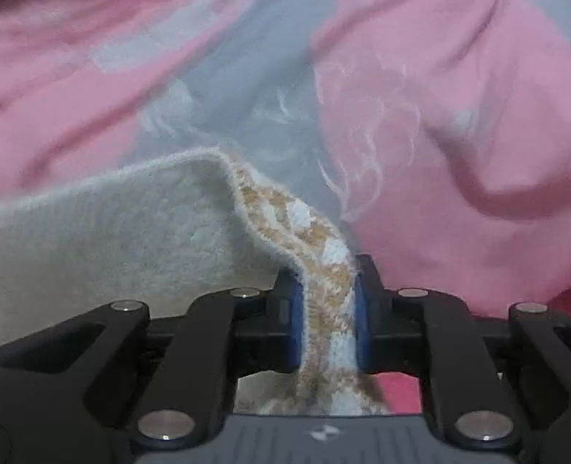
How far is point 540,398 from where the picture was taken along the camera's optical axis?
0.230 ft

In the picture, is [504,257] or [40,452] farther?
[504,257]

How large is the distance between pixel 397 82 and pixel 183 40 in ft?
0.552

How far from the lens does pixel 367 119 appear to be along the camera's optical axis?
0.277 metres

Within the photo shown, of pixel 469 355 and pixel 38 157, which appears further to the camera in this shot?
pixel 38 157

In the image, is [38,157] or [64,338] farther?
[38,157]

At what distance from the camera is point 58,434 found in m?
0.057

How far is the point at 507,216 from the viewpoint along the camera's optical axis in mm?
292

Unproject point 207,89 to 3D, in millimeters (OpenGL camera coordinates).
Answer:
(-49, 87, -319)

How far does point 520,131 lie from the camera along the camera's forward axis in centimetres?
27.8

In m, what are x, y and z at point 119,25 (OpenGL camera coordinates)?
(-0.133, 0.158, -0.384)

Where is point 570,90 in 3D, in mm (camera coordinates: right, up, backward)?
(169, 80, -277)

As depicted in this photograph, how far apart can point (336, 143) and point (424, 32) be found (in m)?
0.086

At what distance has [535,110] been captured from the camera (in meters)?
0.277

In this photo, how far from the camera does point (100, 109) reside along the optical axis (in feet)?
1.071

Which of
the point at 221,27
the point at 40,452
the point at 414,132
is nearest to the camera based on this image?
the point at 40,452

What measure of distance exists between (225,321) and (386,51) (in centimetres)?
23.7

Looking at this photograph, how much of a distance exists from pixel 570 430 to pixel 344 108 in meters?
0.244

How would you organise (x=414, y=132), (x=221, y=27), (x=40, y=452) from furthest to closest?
(x=221, y=27) → (x=414, y=132) → (x=40, y=452)

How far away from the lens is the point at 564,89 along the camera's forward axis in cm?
27.8

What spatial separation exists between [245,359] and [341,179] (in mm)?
194

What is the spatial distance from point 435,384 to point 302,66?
0.257 metres

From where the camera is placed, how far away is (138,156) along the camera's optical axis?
1.001 feet
